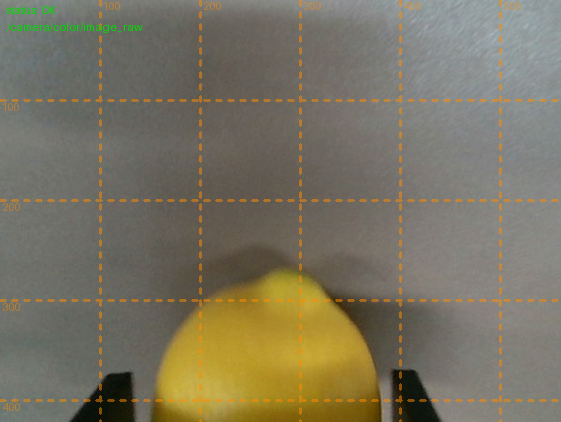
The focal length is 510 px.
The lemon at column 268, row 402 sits 4.8 inches from the camera.
